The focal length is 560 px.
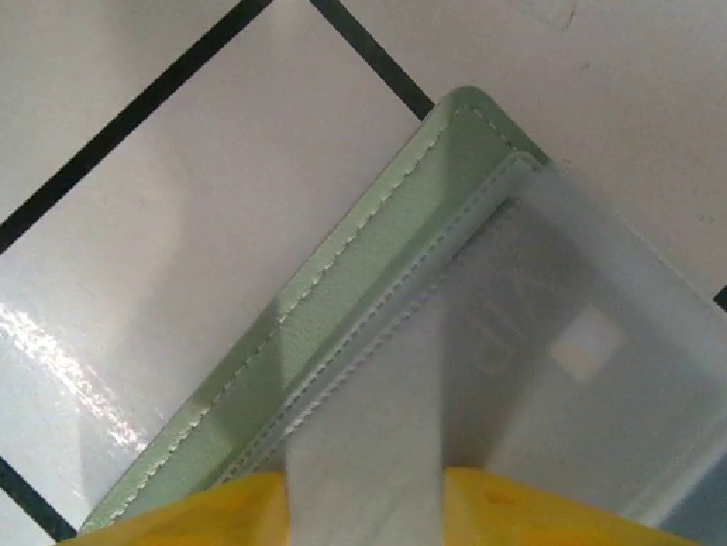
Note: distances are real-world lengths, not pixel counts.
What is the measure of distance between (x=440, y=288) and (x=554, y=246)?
2.1 centimetres

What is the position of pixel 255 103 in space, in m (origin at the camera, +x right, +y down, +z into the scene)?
(-0.019, -0.030, 0.100)

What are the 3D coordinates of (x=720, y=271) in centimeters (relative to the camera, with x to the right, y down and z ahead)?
(6.8, 0.0, 10.6)

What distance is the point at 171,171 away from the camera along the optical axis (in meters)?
0.10

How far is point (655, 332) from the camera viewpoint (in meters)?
0.10

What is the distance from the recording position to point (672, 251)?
0.11 m

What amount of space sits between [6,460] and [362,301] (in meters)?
0.07

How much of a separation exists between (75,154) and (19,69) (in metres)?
0.02

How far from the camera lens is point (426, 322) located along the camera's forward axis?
0.312 ft

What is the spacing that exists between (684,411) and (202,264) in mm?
88

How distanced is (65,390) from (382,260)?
2.39 inches

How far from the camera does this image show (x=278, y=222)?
0.328 ft

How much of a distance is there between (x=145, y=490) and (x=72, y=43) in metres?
0.08

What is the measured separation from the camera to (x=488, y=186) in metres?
0.10

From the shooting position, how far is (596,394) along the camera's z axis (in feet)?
0.31

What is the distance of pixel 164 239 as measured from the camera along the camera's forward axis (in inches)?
3.87

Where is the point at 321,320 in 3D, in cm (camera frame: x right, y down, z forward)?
(-0.7, 0.8, 9.7)

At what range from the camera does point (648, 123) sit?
0.11m
